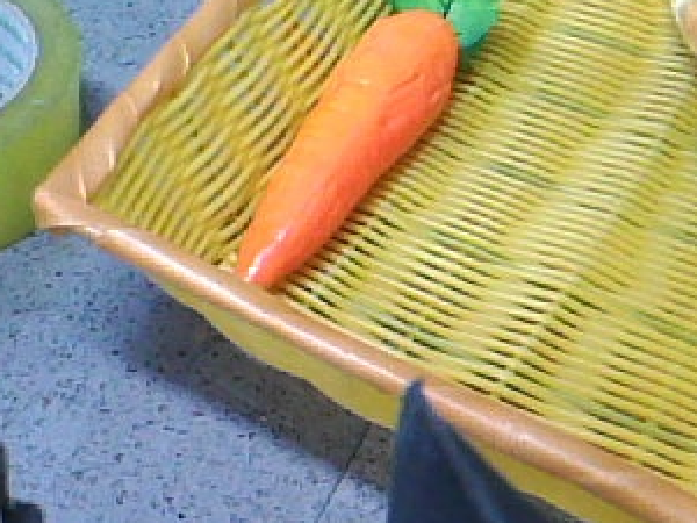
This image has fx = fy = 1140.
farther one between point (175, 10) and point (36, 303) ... Point (175, 10)
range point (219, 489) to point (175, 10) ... 8.8 in
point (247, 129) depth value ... 15.0 in
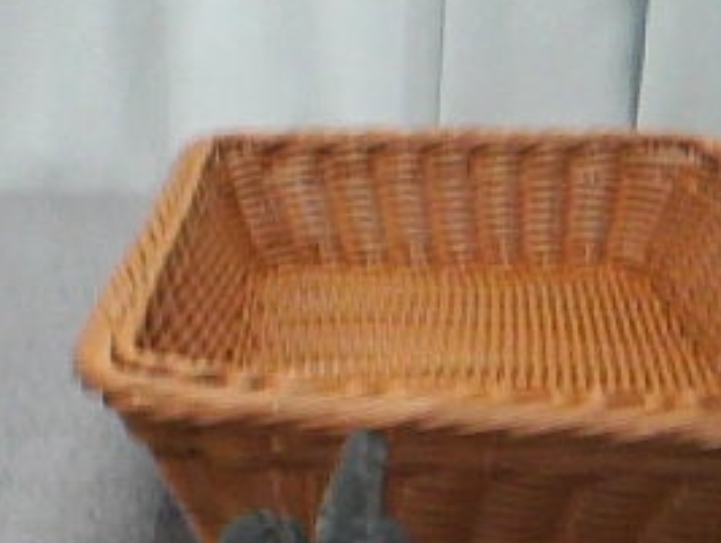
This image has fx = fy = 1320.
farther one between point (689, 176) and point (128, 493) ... Point (689, 176)
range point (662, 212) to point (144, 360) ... 13.6 in
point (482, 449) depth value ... 11.7 in
